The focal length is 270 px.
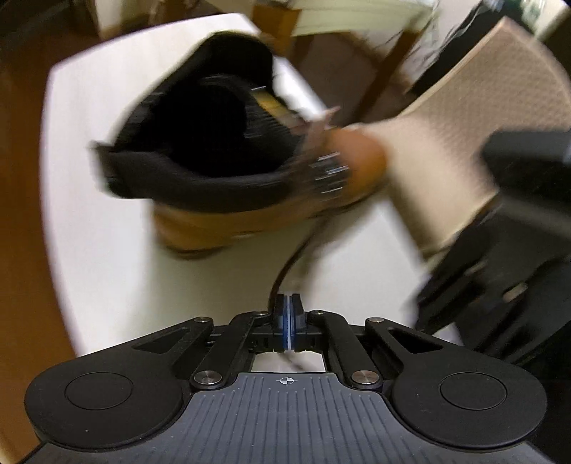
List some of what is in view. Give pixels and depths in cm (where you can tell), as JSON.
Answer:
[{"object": "quilted beige chair", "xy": [500, 89]}, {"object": "tan leather boot", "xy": [250, 214]}, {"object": "white table", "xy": [107, 250], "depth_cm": 23.3}]

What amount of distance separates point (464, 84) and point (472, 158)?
25.7cm

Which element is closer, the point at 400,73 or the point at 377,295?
the point at 377,295

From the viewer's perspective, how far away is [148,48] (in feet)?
1.058

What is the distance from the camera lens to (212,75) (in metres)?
0.132

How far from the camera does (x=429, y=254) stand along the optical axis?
2.244 ft

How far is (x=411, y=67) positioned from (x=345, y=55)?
1.698 feet

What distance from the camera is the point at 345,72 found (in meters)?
1.400

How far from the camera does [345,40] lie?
61.49 inches

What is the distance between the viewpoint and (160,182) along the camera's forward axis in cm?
11.5

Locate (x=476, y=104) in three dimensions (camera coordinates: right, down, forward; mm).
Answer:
(614, -422, 630)

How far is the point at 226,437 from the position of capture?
0.130 ft

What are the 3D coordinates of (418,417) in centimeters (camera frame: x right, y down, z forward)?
(2.7, 3.9, 4.1)

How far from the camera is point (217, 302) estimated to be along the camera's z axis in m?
0.249

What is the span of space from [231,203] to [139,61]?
383mm

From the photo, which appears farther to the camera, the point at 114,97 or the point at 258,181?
the point at 114,97

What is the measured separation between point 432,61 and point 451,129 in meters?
0.639
